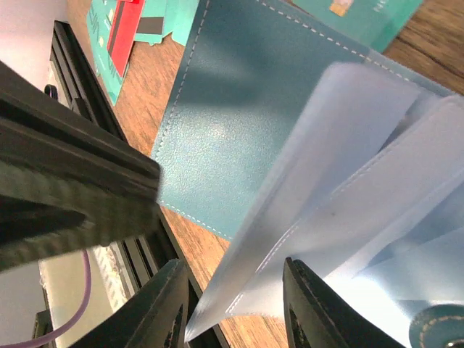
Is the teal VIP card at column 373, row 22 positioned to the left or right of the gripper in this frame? With respect to the fingers, the teal VIP card at column 373, row 22 is located on the right.
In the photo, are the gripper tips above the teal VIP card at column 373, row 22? No.
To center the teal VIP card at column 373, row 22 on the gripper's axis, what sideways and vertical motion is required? Aligning the claw with the teal VIP card at column 373, row 22 in the end effector's frame takes 5.1 cm right and 7.9 cm up.
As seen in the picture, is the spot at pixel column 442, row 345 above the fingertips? No.
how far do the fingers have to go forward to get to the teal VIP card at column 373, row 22 Along the tool axis, the teal VIP card at column 373, row 22 sits beyond the tool tip by 4.8 cm.
